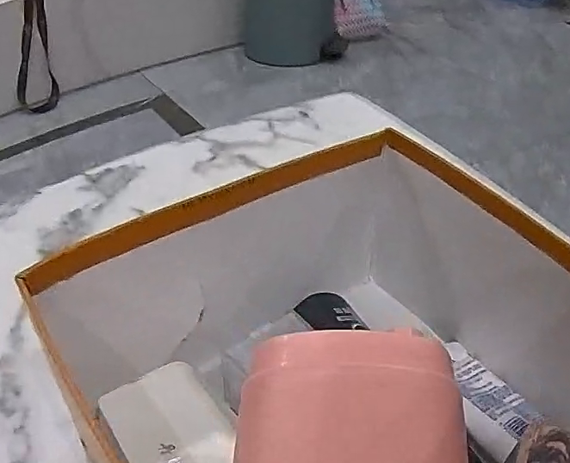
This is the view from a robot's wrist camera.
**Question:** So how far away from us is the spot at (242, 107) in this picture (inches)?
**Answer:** 59.7 inches.

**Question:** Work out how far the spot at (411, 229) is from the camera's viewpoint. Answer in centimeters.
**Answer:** 37.1 centimeters.

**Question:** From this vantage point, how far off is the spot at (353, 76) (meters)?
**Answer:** 1.656 meters.

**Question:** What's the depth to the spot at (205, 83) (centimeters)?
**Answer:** 163.3 centimeters.

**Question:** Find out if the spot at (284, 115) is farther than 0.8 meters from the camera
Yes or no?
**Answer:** No.

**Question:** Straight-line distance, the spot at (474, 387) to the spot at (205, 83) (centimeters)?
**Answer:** 141.8 centimeters.

